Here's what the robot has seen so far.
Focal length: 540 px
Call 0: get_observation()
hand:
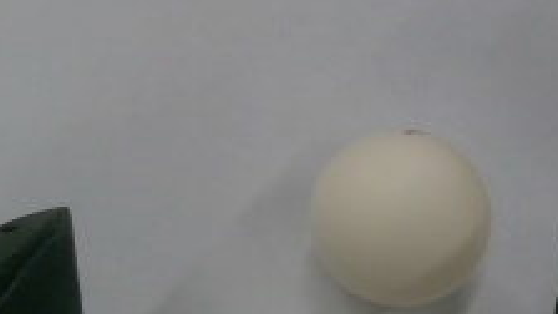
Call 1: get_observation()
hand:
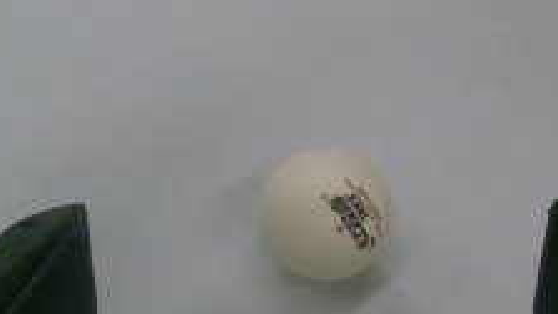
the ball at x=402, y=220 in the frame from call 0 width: 3.8 cm.
